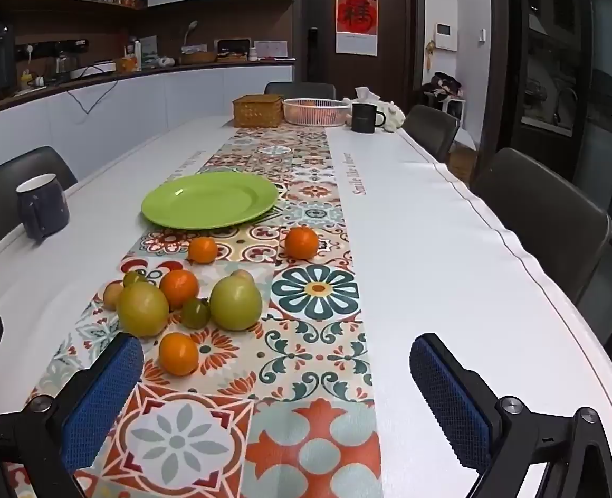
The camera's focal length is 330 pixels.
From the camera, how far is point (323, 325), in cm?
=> 29.7 centimetres
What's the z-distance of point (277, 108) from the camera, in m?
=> 1.041 metres
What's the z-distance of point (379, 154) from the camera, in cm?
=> 80.4 centimetres
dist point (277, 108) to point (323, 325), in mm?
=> 932 millimetres
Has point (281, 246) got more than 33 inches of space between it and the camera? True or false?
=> False
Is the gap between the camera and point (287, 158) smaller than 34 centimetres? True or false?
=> False
